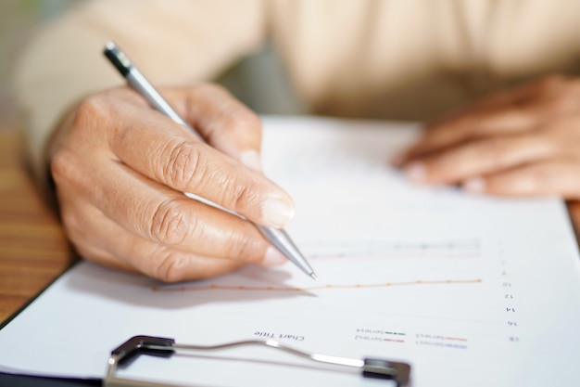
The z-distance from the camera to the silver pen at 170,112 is 37 cm.
